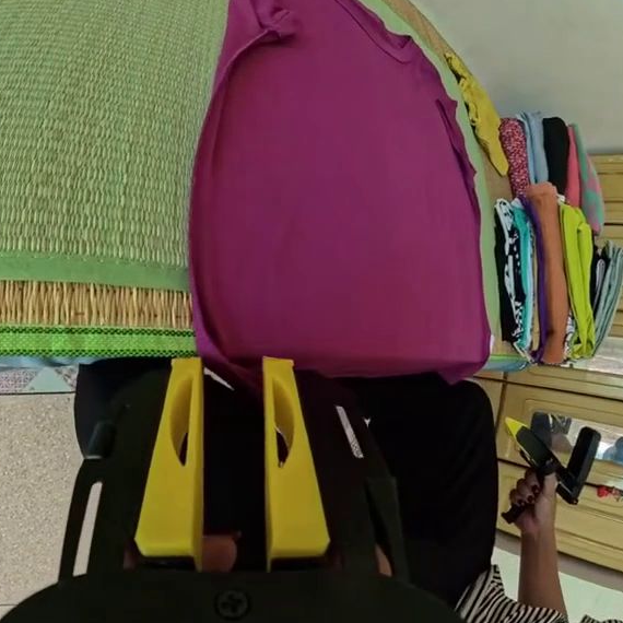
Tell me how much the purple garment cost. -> I can't tell what it cost from the photo.
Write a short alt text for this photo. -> A purple shirt lies spread out on a woven mat in front of a gripper with yellow jaws, near stacks of folded clothes.
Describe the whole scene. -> A purple garment is laid out on a green and straw-coloured woven mat, with a black gripper with yellow jaws at the bottom of the view. Stacks of folded, colourful clothes sit to the right, near wooden furniture. At the lower right, a hand holds up another black and yellow device.
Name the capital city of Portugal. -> Lisbon
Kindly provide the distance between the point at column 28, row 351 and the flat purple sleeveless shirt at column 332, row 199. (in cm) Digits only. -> 26.8
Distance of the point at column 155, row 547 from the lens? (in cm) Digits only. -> 4.7
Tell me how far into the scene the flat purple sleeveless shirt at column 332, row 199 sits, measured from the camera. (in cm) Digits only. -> 28.6
